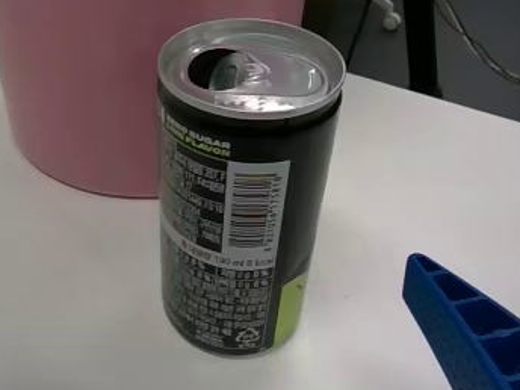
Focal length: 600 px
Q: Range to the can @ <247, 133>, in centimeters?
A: The depth is 14.8 centimeters.
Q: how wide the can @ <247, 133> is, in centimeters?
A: Best guess: 4.7 centimeters.
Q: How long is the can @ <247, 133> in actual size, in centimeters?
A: I'd say 11.0 centimeters.
